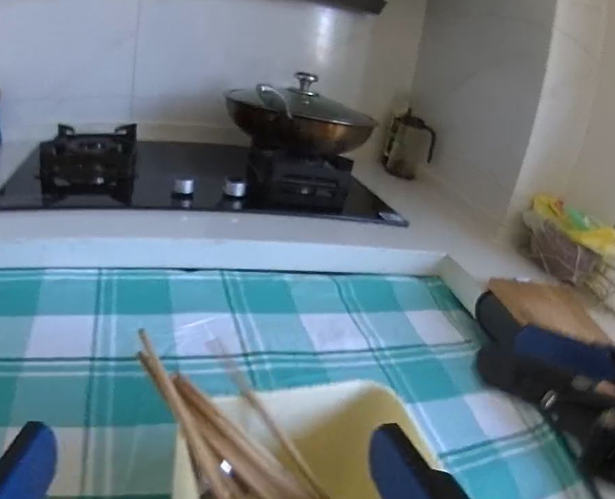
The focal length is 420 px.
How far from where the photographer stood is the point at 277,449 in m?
0.28

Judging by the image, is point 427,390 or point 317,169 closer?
point 427,390

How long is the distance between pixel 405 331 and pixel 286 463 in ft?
1.14

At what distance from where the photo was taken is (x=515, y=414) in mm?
488

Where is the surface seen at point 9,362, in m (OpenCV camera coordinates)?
(-0.314, 0.115, 0.359)

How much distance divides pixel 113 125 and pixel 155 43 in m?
0.24

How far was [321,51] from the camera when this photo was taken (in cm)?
106.9

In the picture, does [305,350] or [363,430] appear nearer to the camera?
[363,430]

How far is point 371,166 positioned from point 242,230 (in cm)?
65.6

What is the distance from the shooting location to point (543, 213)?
2.728 ft

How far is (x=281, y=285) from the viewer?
0.61m

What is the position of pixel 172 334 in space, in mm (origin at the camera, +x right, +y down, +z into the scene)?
(-157, 99, 470)

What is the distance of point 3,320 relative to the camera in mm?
408

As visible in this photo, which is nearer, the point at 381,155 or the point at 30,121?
the point at 30,121

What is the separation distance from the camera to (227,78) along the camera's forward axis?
3.366ft

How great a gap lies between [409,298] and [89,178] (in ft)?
1.94

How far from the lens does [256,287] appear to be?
592mm

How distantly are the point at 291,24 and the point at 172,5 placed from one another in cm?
30.6

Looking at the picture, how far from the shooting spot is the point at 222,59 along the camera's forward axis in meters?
1.00

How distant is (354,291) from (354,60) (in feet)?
2.47

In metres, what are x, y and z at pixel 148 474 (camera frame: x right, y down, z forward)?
(-0.129, 0.190, 0.304)

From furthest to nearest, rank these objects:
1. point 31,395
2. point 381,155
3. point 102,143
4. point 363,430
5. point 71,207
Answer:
point 381,155, point 102,143, point 71,207, point 31,395, point 363,430

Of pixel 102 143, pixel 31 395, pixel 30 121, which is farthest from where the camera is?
pixel 30 121
